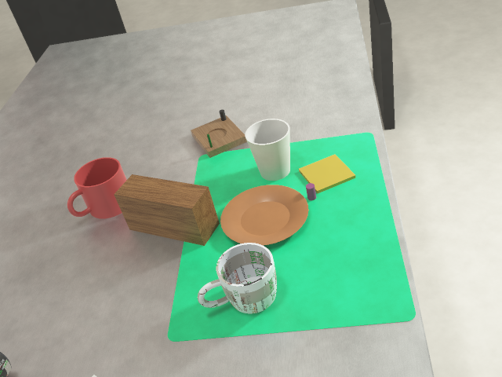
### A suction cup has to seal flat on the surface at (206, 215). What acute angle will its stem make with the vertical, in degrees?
90°

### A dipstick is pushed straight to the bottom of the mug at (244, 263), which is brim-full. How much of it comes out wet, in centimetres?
6.6 centimeters

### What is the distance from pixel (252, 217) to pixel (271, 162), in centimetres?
11.3 centimeters

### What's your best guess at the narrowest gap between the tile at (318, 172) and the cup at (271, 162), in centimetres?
1.6 centimeters

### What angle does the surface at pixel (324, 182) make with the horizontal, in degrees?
1°

